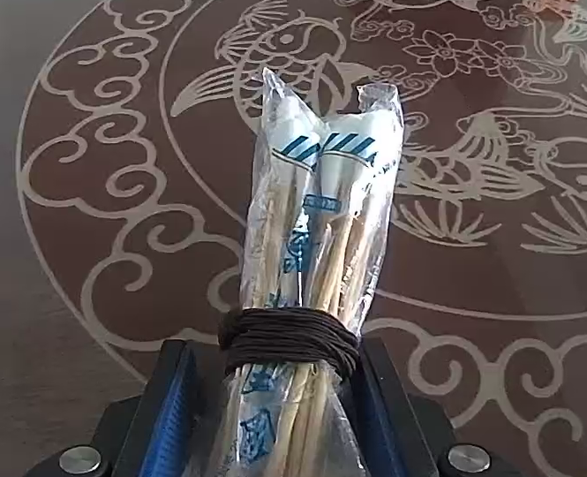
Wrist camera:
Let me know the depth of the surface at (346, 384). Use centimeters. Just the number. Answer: 10.3
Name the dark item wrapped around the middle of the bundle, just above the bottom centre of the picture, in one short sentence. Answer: It is a dark cord or elastic band wound around the bundle several times.
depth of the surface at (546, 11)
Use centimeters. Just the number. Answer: 23.9
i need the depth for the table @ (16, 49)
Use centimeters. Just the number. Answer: 21.3
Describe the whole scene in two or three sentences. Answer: A gripper with black and blue fingers holds a bundle of thin wooden sticks in clear plastic wrappers with blue printing. A dark band is wound around the bundle. Behind it is a brown surface decorated with pale line drawings of fish, flowers and swirling clouds.
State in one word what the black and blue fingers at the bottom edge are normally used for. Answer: Gripping
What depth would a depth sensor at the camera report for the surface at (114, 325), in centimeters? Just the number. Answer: 13.4
